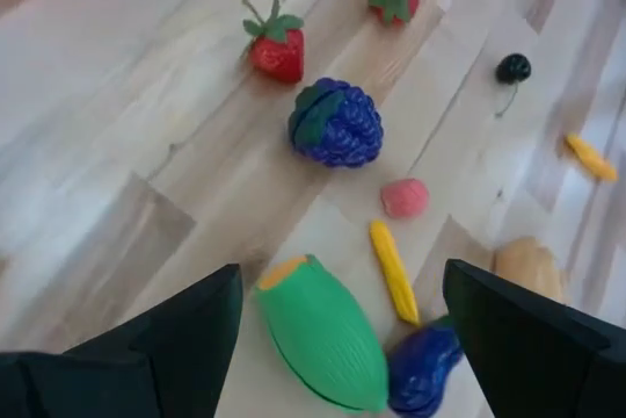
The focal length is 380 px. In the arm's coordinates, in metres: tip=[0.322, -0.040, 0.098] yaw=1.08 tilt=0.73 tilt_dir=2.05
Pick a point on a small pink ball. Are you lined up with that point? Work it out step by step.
Small pink ball: at (405, 195)
Where the gripper would land, going straight down: (256, 287)
Gap right in the image ≈ 0.096 m
Gap up in the image ≈ 0.057 m
Image right, in the arm's axes = (cos(yaw), sin(yaw)) = (cos(1.08), sin(1.08)) = (0.471, 0.882)
Image up, in the arm's axes = (-sin(yaw), cos(yaw)) = (-0.882, 0.471)
Move = gap right × image right + gap up × image up = 0.096 × (0.471, 0.882) + 0.057 × (-0.882, 0.471) = (-0.005, 0.112) m
Target = tip + move = (0.322, -0.040) + (-0.005, 0.112) = (0.317, 0.072) m
Length of the move = √((-0.005)² + 0.112²) = 0.112 m
Lined up (within 0.02 m)? 0.112 ≥ 0.02, so no
